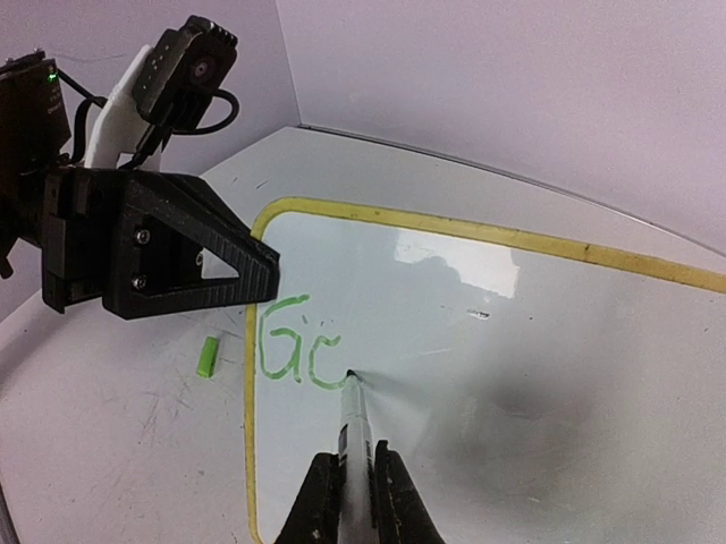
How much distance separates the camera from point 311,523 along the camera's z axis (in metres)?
0.06

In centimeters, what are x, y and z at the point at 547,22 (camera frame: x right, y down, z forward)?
(24.4, -31.2, 38.2)

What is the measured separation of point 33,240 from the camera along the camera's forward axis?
17.7 cm

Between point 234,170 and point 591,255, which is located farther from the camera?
point 234,170

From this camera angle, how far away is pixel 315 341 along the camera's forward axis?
150mm

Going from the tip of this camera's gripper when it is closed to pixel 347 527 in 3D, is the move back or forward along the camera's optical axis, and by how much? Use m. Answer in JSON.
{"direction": "back", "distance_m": 0.024}

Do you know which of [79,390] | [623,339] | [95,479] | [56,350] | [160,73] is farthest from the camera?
[56,350]

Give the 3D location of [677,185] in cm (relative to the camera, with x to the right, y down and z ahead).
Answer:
(42.3, -11.1, 38.1)

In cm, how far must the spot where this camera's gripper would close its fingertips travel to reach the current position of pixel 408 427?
5.0

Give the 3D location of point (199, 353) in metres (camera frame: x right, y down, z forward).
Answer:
(-0.150, 0.080, 0.355)

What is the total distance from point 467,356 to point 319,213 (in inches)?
2.84

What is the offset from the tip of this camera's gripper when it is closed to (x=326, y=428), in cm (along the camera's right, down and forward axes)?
(-1.4, 1.5, 6.1)

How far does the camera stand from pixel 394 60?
579mm

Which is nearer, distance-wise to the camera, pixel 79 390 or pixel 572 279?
pixel 572 279

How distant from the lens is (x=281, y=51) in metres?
0.72

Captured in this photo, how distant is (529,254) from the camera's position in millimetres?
111

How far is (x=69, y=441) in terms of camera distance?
0.29 meters

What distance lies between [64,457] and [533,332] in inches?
15.75

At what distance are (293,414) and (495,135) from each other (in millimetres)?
528

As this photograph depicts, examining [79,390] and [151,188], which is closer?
[151,188]

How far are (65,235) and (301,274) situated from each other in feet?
0.34

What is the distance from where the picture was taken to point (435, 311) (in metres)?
0.13

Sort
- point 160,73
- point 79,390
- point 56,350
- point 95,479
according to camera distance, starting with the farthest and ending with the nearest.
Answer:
point 56,350 → point 79,390 → point 95,479 → point 160,73

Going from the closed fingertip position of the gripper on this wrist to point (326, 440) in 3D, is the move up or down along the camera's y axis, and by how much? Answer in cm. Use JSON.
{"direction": "down", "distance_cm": 2.1}

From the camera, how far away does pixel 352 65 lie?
25.25 inches

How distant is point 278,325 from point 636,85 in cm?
48.9
